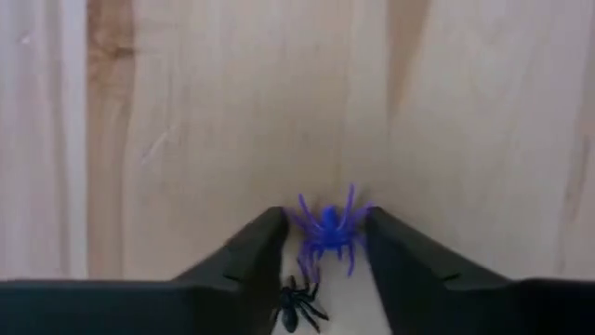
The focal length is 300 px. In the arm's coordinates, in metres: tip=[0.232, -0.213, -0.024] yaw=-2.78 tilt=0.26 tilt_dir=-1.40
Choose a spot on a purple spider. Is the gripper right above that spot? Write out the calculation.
Purple spider: pixel (327, 228)
Spot straight below the gripper: (327, 222)
Error right in the picture ≈ -0.002 m
Error up in the picture ≈ 0.001 m
Picture right, in the arm's axes = (cos(yaw), sin(yaw)) = (cos(-2.78), sin(-2.78)) = (-0.935, -0.354)
Picture up, in the arm's axes = (-sin(yaw), cos(yaw)) = (0.354, -0.935)
Move = error right × picture right + error up × picture up = -0.002 × (-0.935, -0.354) + 0.001 × (0.354, -0.935) = (0.002, 0.000) m
New position = tip + move = (0.232, -0.213) + (0.002, 0.000) = (0.234, -0.213) m
Length of the move = √(0.002² + 0.000²) = 0.002 m
Lined up (within 0.02 m)? 0.002 < 0.02, so yes
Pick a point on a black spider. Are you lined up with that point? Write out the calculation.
Black spider: pixel (296, 307)
Spot straight below the gripper: (327, 222)
Error right in the picture ≈ -0.012 m
Error up in the picture ≈ -0.026 m
Picture right, in the arm's axes = (cos(yaw), sin(yaw)) = (cos(-2.78), sin(-2.78)) = (-0.935, -0.354)
Picture up, in the arm's axes = (-sin(yaw), cos(yaw)) = (0.354, -0.935)
Move = error right × picture right + error up × picture up = -0.012 × (-0.935, -0.354) + (-0.026) × (0.354, -0.935) = (0.002, 0.029) m
New position = tip + move = (0.232, -0.213) + (0.002, 0.029) = (0.234, -0.184) m
Length of the move = √(0.002² + 0.029²) = 0.029 m
Lined up (within 0.02 m)? 0.029 ≥ 0.02, so no
